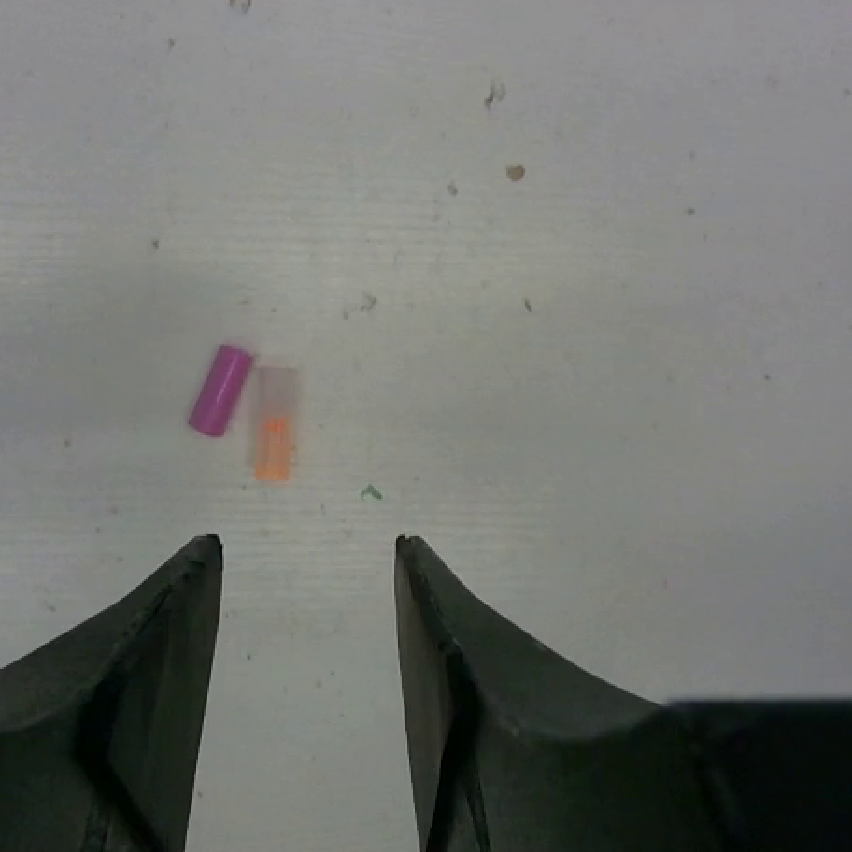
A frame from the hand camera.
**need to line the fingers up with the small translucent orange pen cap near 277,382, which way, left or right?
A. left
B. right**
A

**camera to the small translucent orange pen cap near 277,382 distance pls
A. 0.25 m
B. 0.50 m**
A

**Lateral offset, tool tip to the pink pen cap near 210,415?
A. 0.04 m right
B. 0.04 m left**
B

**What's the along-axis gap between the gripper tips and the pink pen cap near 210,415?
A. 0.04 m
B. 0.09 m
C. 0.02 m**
B

